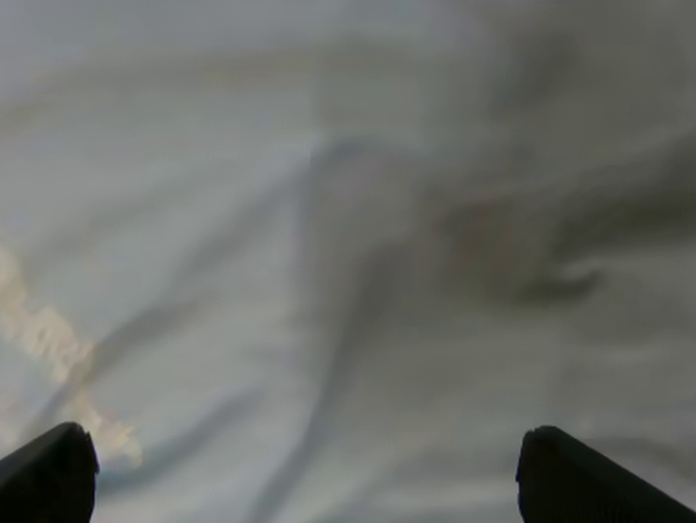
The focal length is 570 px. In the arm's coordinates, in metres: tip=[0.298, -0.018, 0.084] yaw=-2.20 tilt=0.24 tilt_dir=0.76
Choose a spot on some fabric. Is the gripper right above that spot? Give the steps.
Fabric: pixel (312, 206)
Spot straight below the gripper: (376, 248)
Offset right in the image ≈ -0.021 m
Offset up in the image ≈ 0.012 m
Image right, in the arm's axes = (cos(yaw), sin(yaw)) = (cos(-2.20), sin(-2.20)) = (-0.589, -0.808)
Image up, in the arm's axes = (-sin(yaw), cos(yaw)) = (0.808, -0.589)
Move = offset right × image right + offset up × image up = -0.021 × (-0.589, -0.808) + 0.012 × (0.808, -0.589) = (0.022, 0.010) m
Target = tip + move = (0.298, -0.018) + (0.022, 0.010) = (0.320, -0.008) m
Distance to move = √(0.022² + 0.010²) = 0.024 m
Lined up (within 0.02 m)? 0.024 ≥ 0.02, so no
